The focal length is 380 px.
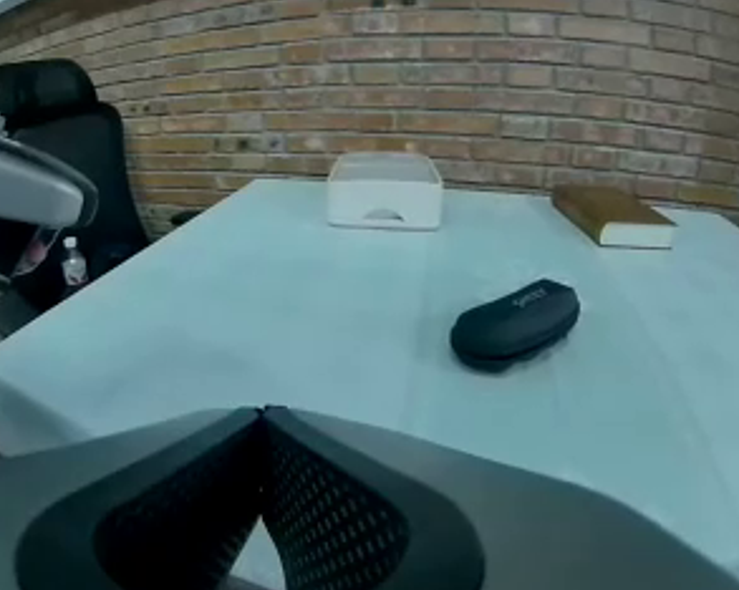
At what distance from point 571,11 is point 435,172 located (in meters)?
0.518

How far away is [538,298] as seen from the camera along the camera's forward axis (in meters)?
0.387

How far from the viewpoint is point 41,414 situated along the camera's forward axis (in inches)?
10.95

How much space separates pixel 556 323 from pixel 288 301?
298 mm

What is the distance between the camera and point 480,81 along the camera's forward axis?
0.815 meters

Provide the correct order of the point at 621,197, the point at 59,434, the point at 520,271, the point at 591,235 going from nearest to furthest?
the point at 59,434, the point at 520,271, the point at 591,235, the point at 621,197

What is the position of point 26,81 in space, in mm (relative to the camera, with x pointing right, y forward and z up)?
(-870, 630, 537)

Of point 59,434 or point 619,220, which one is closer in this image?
point 59,434

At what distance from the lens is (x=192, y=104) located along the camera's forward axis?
91.9 centimetres

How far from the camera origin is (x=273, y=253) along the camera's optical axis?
57.9 centimetres

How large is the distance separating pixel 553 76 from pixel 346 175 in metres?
0.560

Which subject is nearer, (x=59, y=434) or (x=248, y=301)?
(x=59, y=434)

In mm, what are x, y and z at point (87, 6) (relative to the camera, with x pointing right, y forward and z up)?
(-859, 773, 910)

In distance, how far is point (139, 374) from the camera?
1.083ft

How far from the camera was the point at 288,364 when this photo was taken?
37.1 centimetres

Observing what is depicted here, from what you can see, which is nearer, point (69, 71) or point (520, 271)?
point (520, 271)

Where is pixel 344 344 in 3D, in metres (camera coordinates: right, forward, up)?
(-0.025, 0.405, -0.052)

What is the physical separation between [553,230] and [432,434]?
52.6 cm

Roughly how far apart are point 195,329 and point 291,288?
0.138 meters

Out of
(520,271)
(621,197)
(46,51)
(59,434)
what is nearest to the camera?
(59,434)

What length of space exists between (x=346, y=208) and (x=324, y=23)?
1.694 feet

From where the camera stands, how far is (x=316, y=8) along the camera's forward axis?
76.4cm

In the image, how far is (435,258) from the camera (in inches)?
23.21
